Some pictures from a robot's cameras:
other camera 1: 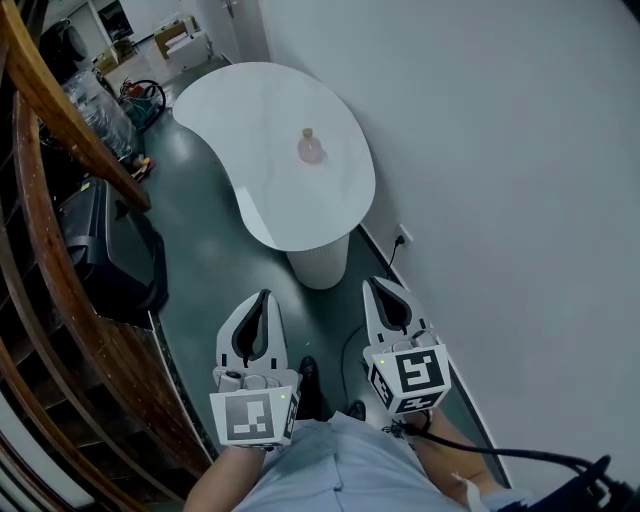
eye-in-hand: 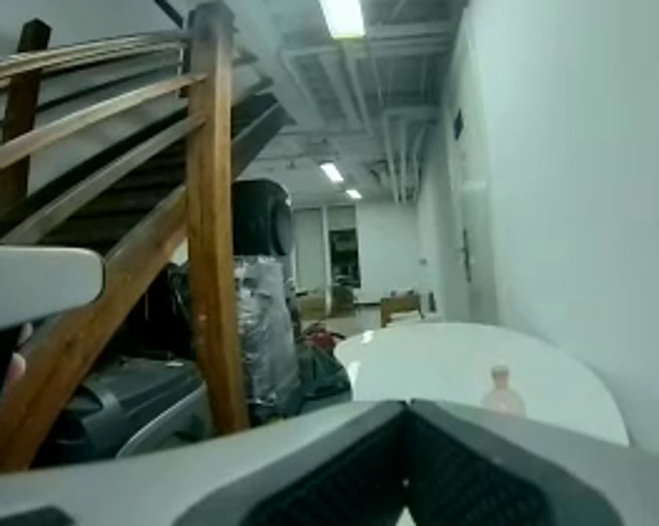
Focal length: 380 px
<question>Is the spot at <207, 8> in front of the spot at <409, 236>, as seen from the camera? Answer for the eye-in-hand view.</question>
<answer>yep</answer>
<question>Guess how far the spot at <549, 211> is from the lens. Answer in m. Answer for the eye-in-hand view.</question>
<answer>0.80 meters</answer>
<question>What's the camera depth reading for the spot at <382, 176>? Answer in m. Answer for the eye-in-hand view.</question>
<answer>3.82 meters</answer>
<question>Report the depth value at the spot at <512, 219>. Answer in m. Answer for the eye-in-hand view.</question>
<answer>1.12 meters</answer>
